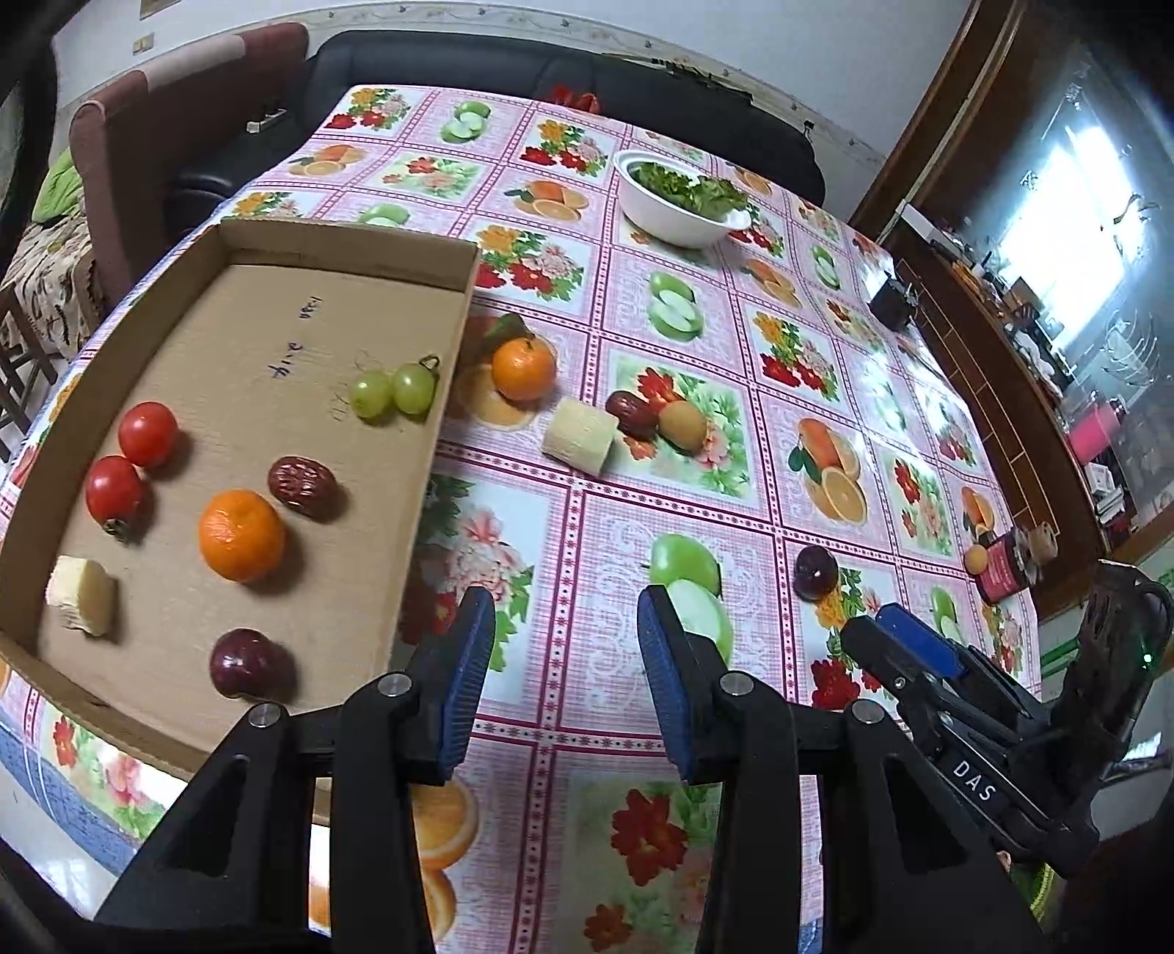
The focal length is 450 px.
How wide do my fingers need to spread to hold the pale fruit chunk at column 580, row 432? 31 mm
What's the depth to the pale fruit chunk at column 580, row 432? 212 mm
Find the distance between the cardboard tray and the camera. 199 mm
